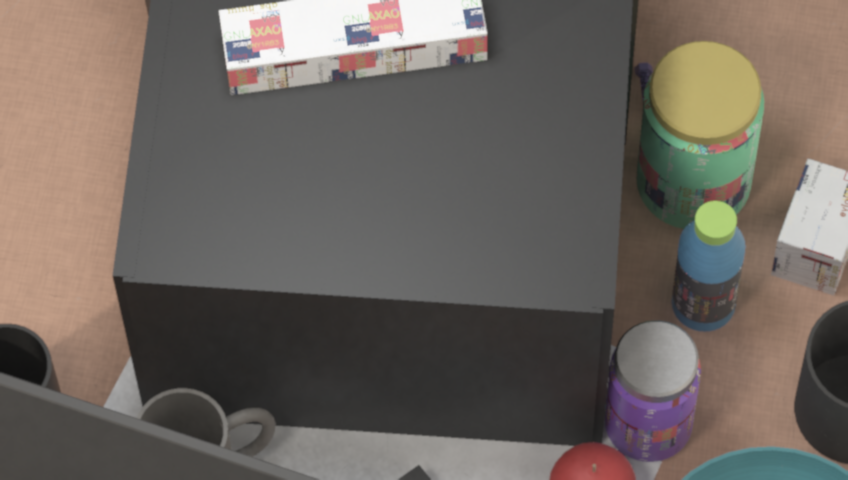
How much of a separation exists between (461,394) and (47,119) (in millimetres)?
437

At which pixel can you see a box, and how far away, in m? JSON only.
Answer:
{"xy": [815, 230], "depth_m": 2.382}

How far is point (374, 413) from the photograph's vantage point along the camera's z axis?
2.35 m

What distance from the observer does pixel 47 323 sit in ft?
7.95

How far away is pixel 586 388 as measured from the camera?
2275 mm

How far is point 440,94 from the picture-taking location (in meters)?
2.24

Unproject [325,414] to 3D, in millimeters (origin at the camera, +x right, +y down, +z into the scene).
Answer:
(-74, 130, 2354)

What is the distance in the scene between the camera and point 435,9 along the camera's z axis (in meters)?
2.23

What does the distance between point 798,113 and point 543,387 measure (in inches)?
14.43

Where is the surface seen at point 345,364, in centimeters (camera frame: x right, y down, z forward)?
(-5.7, 9.0, 227.1)

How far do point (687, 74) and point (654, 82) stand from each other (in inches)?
1.01

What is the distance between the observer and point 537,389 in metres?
2.28

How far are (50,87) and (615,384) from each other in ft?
1.79

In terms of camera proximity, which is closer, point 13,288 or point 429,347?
point 429,347

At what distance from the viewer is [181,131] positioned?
2.23 m

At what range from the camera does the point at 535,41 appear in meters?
2.26

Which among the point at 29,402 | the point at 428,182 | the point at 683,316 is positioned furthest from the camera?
the point at 683,316

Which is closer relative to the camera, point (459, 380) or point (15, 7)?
point (459, 380)
